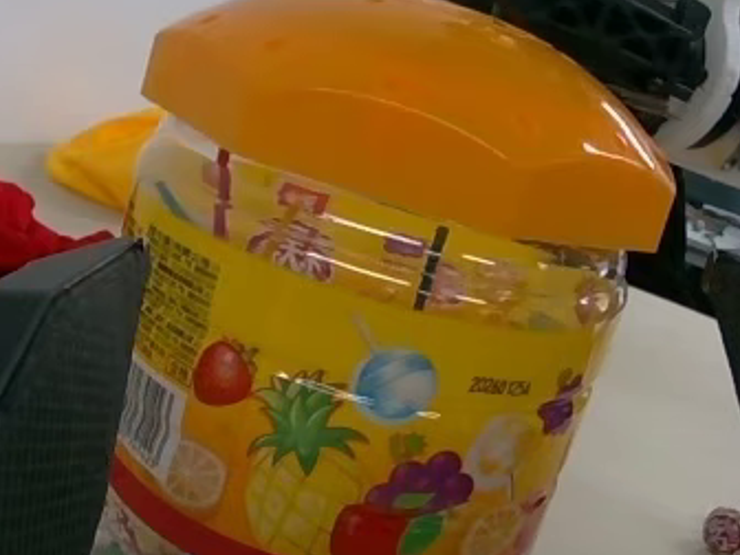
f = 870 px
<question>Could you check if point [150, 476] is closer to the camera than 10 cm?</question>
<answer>No</answer>
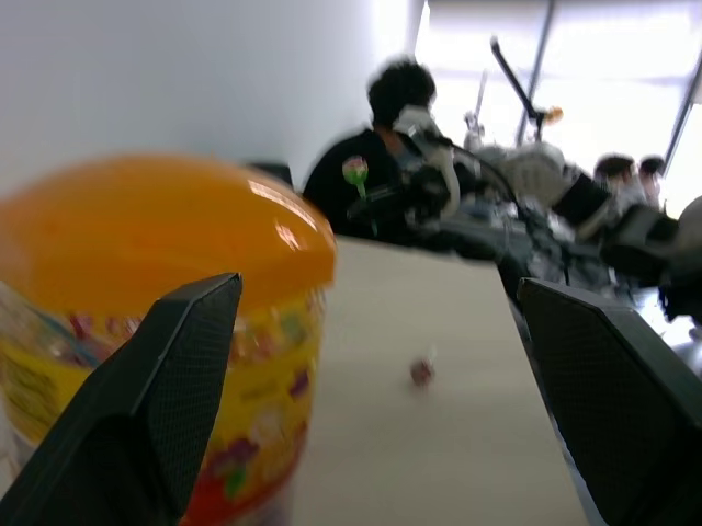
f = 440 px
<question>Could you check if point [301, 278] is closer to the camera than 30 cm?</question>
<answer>Yes</answer>
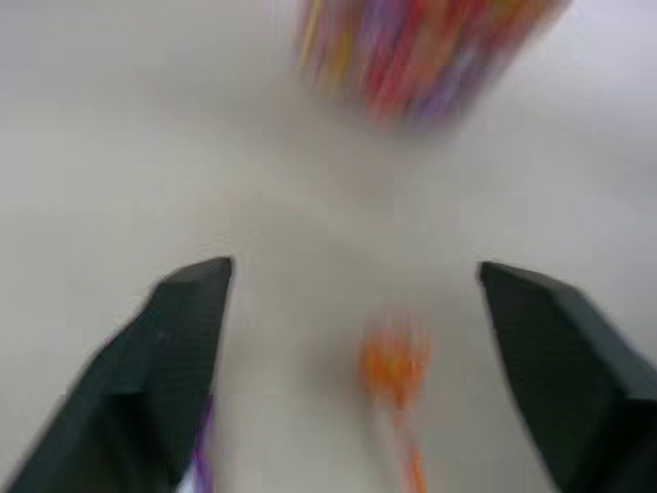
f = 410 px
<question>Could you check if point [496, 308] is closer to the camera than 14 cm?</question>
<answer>Yes</answer>
